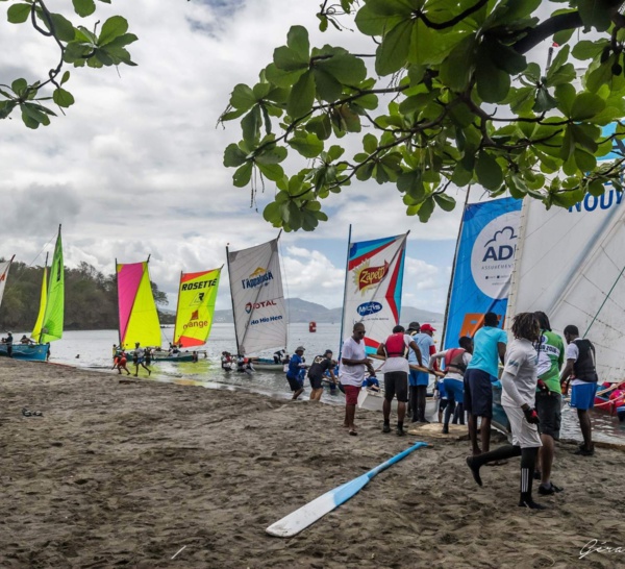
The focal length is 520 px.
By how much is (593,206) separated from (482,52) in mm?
7205

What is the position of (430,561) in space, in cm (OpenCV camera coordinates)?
(73, 170, 320)

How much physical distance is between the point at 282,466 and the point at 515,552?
2800mm

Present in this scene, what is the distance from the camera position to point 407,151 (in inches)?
89.7

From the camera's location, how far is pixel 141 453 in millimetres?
5992

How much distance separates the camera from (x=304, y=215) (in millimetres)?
2289

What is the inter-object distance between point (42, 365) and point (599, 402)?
902 inches

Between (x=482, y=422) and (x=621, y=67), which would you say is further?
(x=482, y=422)

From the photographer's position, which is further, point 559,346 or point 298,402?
point 298,402

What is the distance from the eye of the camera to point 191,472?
5.29 meters

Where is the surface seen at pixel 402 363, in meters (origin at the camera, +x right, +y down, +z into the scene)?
(1.28, 1.11, 7.37)

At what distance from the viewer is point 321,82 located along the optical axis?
151cm

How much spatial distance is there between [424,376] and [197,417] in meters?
3.96

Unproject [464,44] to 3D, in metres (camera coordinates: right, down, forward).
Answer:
(0.38, -0.60, 1.31)

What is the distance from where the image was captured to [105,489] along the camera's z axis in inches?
186

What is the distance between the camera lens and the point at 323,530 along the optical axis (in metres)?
3.71

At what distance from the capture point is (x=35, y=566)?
3.08 m

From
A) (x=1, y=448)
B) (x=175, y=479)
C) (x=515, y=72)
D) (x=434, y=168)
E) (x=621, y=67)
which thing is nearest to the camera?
(x=515, y=72)

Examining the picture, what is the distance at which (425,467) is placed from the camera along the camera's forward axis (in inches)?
220

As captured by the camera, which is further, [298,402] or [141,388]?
[141,388]

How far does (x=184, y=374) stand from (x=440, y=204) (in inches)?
1120

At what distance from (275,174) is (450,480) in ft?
13.5

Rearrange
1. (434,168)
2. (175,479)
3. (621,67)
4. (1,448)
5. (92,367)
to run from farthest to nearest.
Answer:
(92,367) → (1,448) → (175,479) → (434,168) → (621,67)
